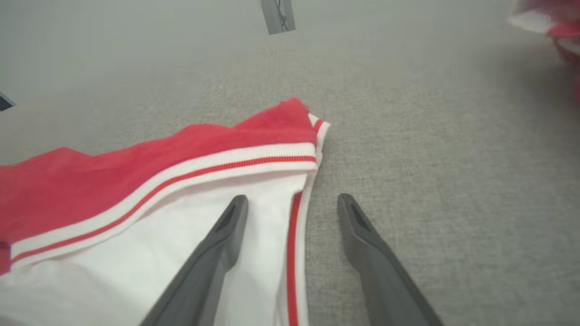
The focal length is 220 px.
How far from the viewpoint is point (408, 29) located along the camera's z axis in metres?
0.20

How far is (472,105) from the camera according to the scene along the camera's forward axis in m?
0.12

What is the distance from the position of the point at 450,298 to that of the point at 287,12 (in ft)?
2.08

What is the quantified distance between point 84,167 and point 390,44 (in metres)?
0.25

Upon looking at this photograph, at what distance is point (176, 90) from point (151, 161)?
13.6cm

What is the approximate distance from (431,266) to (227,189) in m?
0.10

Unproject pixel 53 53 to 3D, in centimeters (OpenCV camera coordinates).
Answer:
(-68.8, -36.4, 61.8)

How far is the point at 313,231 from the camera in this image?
10.1 cm

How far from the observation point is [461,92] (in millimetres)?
133

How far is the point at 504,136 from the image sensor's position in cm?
10.8

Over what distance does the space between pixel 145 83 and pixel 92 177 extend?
189 mm

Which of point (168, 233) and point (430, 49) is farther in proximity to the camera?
point (430, 49)

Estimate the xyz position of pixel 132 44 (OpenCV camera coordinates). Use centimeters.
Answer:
(-42.3, -36.4, 59.3)

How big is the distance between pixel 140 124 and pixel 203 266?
0.18 meters

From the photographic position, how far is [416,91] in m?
0.14

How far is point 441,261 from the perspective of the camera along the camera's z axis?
8.3cm

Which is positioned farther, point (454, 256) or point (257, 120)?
point (257, 120)

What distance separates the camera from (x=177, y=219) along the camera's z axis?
107 millimetres

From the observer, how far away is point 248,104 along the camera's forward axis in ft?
0.57

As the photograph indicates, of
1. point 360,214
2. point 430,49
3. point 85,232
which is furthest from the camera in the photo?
point 430,49

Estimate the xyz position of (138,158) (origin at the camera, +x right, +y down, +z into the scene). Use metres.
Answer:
(-0.088, -0.012, 0.130)

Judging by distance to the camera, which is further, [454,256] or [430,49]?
[430,49]

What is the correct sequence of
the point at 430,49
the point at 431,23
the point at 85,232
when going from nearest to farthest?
the point at 85,232
the point at 430,49
the point at 431,23
